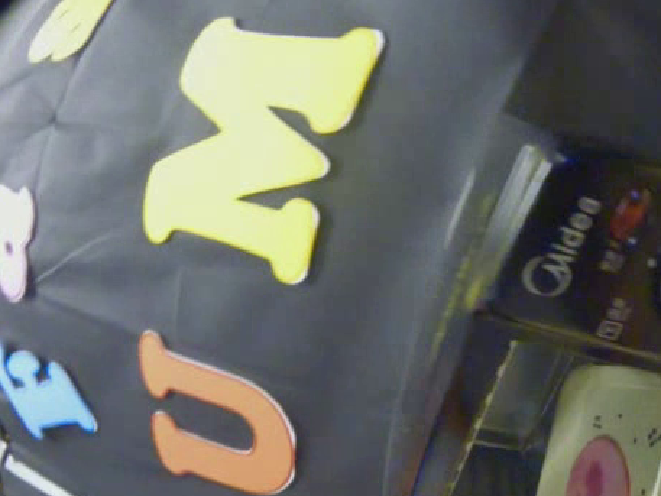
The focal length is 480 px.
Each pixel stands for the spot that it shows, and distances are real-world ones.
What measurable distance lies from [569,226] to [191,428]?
2.585 feet

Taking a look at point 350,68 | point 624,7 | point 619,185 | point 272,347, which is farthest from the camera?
point 272,347

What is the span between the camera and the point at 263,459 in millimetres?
719

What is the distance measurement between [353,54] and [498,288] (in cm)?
49.2

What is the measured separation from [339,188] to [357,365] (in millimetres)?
261

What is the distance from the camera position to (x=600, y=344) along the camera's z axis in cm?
10.7

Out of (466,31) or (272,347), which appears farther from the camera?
(272,347)

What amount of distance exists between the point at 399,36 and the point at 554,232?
483mm

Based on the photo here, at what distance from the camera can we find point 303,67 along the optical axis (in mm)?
540

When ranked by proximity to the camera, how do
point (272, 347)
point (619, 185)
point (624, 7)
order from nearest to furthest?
point (619, 185)
point (624, 7)
point (272, 347)

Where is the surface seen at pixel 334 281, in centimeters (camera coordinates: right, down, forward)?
(0.6, 4.6, 58.2)

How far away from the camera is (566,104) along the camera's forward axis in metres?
0.45

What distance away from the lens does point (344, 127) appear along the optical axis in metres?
0.55

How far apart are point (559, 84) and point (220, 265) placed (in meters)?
0.48

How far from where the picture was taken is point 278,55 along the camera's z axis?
0.55 meters

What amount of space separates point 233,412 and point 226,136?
45.2 cm

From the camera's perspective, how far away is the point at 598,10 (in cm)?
39.7

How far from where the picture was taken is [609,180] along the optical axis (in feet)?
0.31

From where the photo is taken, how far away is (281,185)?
0.59 metres

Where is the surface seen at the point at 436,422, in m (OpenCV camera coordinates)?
(0.032, 0.064, 0.137)

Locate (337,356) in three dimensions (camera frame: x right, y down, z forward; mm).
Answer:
(6, 161, 611)

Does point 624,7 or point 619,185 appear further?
point 624,7
